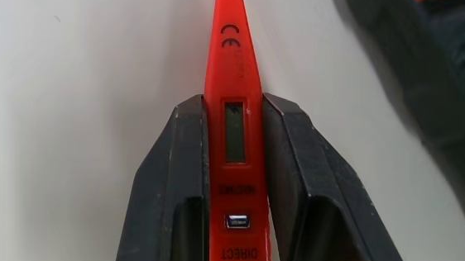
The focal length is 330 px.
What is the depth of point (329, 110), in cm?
10.9
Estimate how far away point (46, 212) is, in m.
0.093
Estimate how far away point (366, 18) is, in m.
0.112
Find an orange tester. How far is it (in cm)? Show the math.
Position in the image: (232, 130)
Endpoints: (204, 98), (261, 96)
Apparent size = sqrt((261 - 204)^2 + (98 - 96)^2) = 57 px
Real size: about 1.6 cm
Distance = focal length * real size / apparent size = 330 * 1.6 / 57 = 9.3 cm
